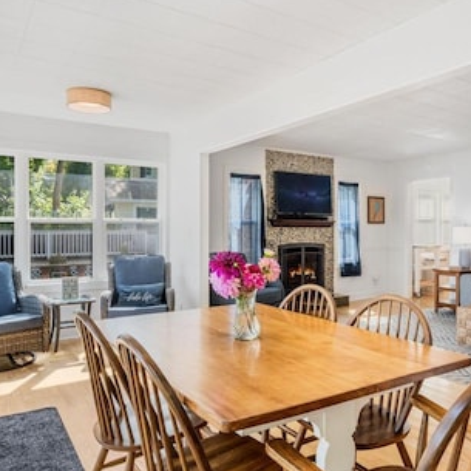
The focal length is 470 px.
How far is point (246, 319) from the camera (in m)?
1.959
